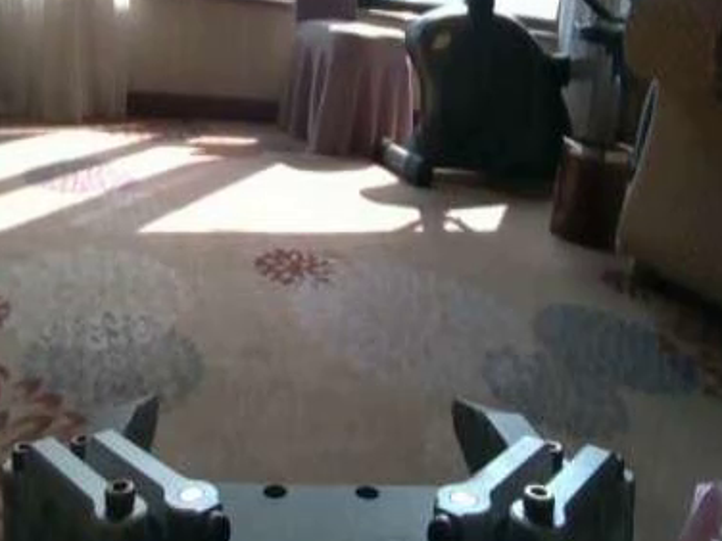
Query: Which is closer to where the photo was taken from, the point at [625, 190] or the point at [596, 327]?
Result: point at [596, 327]
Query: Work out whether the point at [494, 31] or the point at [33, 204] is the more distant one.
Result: point at [494, 31]
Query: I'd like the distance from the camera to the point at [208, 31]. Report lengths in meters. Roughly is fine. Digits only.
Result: 3.0
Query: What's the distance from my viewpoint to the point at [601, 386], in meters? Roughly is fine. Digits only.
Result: 1.4
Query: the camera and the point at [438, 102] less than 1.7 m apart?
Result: no
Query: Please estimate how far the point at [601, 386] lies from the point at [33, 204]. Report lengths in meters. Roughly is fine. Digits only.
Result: 1.5
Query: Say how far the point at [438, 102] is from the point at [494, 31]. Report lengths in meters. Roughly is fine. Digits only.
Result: 0.3
